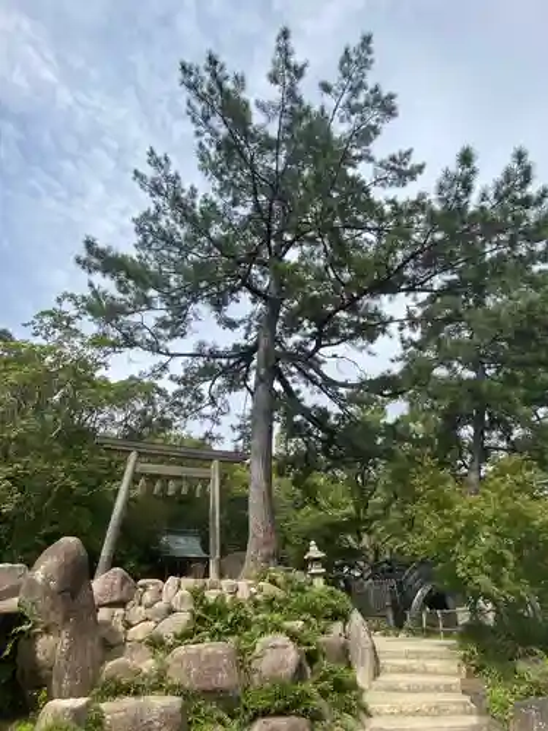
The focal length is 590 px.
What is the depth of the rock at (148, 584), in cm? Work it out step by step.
Endpoints: (136, 583), (163, 584)
Real span ≈ 34.6 cm
Span in pixels = √((163 - 136)² + (584 - 583)²) = 27 px
Depth = focal length × real span / span in pixels = 590 × 34.6 / 27 = 756.1 cm
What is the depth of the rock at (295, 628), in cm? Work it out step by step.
Endpoints: (283, 626), (305, 626)
Real span ≈ 25.6 cm
Span in pixels = 305 - 283 = 22 px
Depth = focal length × real span / span in pixels = 590 × 25.6 / 22 = 686.5 cm
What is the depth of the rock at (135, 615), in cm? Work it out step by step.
Endpoints: (134, 604), (134, 626)
Real span ≈ 25.5 cm
Span in pixels = 626 - 604 = 22 px
Depth = focal length × real span / span in pixels = 590 × 25.5 / 22 = 683.9 cm
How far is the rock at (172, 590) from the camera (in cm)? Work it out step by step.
Endpoints: (175, 576), (166, 603)
Real span ≈ 35.1 cm
Span in pixels = √((175 - 166)² + (603 - 576)²) = 28 px
Depth = focal length × real span / span in pixels = 590 × 35.1 / 28 = 739.6 cm
